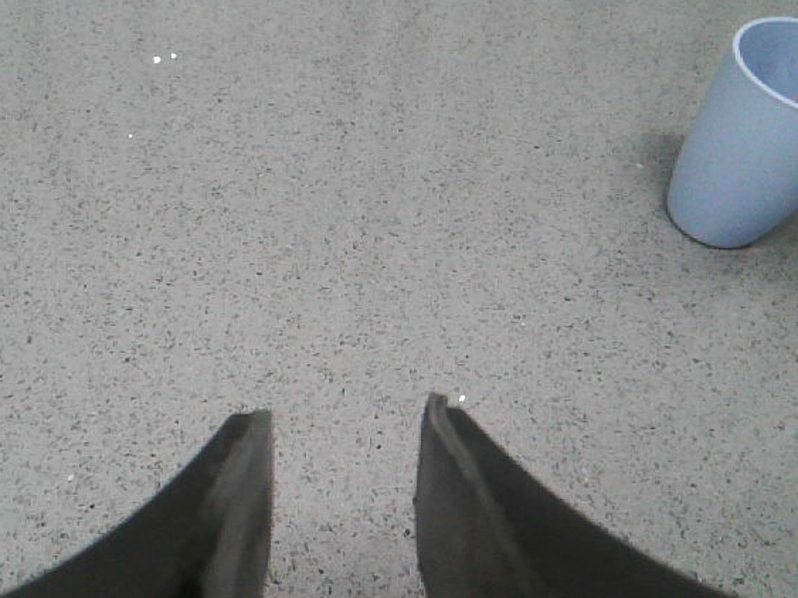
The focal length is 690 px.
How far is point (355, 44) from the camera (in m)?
0.497
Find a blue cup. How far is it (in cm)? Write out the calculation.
Pixel: (733, 190)
Endpoints: (732, 40), (732, 247)
Size in pixels = 247 - 40 = 207 px
Real size ~ 11.4 cm
Depth = focal length * real size / size in pixels = 690 * 11.4 / 207 = 38.0 cm
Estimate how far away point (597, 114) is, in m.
0.466
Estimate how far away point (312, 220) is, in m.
0.395
